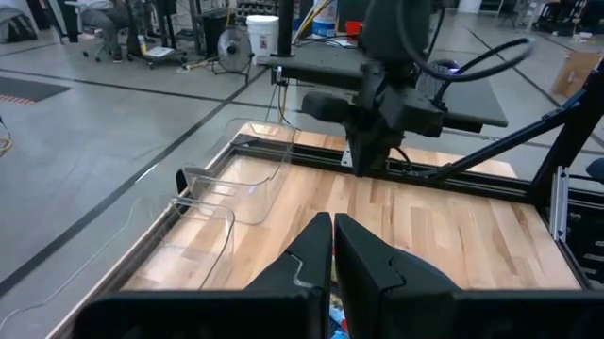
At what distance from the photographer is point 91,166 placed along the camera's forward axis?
86.86 inches

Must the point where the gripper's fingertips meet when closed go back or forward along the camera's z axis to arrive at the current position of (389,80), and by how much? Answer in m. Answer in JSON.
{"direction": "forward", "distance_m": 0.245}

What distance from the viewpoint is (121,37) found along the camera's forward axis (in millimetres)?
4176

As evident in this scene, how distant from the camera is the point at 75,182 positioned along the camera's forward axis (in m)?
2.047

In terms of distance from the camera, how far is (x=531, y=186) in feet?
2.193

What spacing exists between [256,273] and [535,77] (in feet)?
15.953

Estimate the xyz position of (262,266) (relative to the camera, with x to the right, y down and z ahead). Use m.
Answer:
(-0.071, 0.160, 0.516)

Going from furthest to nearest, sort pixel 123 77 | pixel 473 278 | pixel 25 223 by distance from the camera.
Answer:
1. pixel 123 77
2. pixel 25 223
3. pixel 473 278

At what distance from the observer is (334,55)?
3.626 ft

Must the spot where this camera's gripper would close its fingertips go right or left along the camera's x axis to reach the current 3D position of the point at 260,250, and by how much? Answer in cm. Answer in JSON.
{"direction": "left", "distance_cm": 9.0}

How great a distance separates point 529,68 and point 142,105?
505.8 centimetres

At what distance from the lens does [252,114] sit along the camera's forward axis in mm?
3003

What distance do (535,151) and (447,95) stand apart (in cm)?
203.0

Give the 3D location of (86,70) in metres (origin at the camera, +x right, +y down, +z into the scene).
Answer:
(-2.785, -1.305, 3.853)

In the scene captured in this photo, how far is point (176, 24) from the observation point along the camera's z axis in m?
4.600

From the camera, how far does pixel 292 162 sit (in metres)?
0.775

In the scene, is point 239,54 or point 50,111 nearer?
point 50,111

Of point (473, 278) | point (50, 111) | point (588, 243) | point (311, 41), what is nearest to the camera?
point (473, 278)

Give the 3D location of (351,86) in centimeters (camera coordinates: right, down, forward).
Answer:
(15.1, -27.8, 98.6)

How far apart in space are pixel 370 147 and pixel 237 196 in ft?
1.122

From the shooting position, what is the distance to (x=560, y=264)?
1.782 ft

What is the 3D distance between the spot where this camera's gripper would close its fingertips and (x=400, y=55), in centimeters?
26.5

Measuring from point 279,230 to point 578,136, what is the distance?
59.9cm

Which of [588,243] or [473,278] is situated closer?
[473,278]

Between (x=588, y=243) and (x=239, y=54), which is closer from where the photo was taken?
(x=588, y=243)

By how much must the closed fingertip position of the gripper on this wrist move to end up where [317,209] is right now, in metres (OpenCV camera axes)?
(0.017, 0.059, 0.531)

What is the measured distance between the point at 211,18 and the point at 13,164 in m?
2.945
